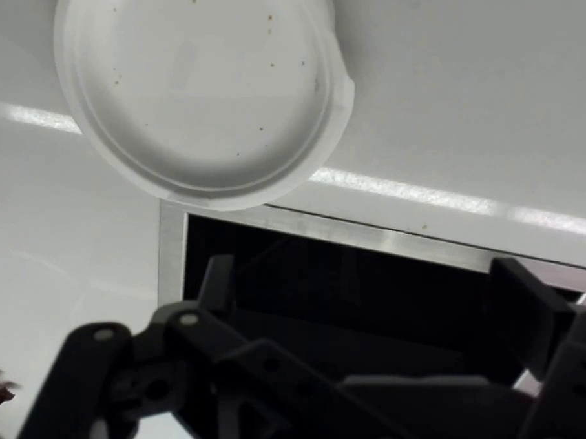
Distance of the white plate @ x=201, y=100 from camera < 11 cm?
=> nope
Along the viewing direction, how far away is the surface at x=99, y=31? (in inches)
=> 9.4 in
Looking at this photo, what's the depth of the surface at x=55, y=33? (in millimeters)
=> 238 mm
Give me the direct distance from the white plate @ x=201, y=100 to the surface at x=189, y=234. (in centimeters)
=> 9.4 cm
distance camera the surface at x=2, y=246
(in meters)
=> 0.329 m
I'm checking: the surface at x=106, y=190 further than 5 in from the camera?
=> yep
